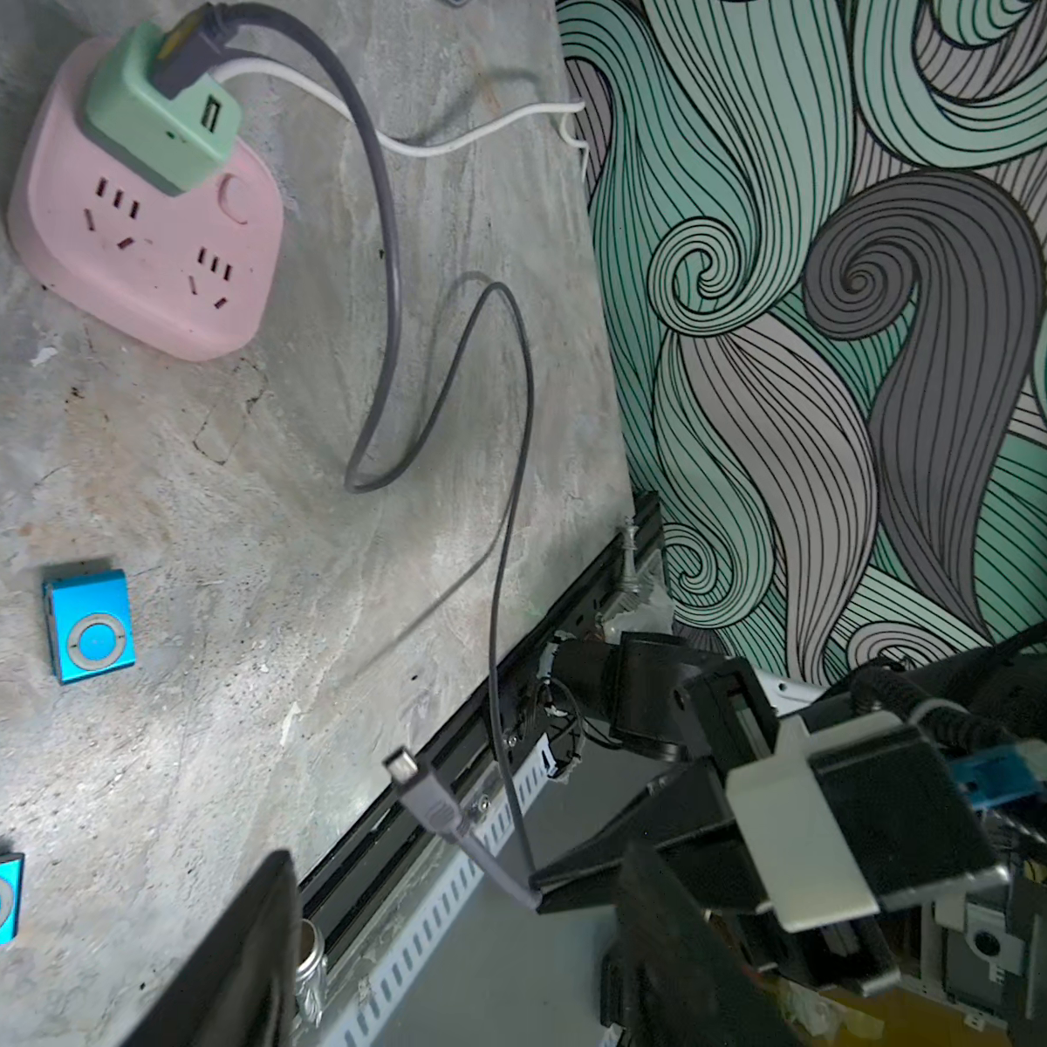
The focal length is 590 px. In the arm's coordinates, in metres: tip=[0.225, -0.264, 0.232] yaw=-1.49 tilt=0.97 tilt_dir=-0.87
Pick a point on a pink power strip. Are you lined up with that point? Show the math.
Pink power strip: at (165, 263)
Spot straight below the gripper: (36, 682)
Error right in the picture ≈ 0.034 m
Error up in the picture ≈ 0.163 m
Picture right, in the arm's axes = (cos(yaw), sin(yaw)) = (cos(-1.49), sin(-1.49)) = (0.081, -0.997)
Picture up, in the arm's axes = (-sin(yaw), cos(yaw)) = (0.997, 0.081)
Move = error right × picture right + error up × picture up = 0.034 × (0.081, -0.997) + 0.163 × (0.997, 0.081) = (0.165, -0.021) m
Goal = tip + move = (0.225, -0.264) + (0.165, -0.021) = (0.390, -0.285) m
Length of the move = √(0.165² + (-0.021)²) = 0.166 m
Lined up (within 0.02 m)? 0.166 ≥ 0.02, so no
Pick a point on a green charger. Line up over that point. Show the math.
Green charger: at (165, 136)
Spot straight below the gripper: (36, 682)
Error right in the picture ≈ 0.018 m
Error up in the picture ≈ 0.190 m
Picture right, in the arm's axes = (cos(yaw), sin(yaw)) = (cos(-1.49), sin(-1.49)) = (0.081, -0.997)
Picture up, in the arm's axes = (-sin(yaw), cos(yaw)) = (0.997, 0.081)
Move = error right × picture right + error up × picture up = 0.018 × (0.081, -0.997) + 0.190 × (0.997, 0.081) = (0.191, -0.003) m
Goal = tip + move = (0.225, -0.264) + (0.191, -0.003) = (0.416, -0.267) m
Length of the move = √(0.191² + (-0.003)²) = 0.191 m
Lined up before moving (within 0.02 m)? 0.191 ≥ 0.02, so no
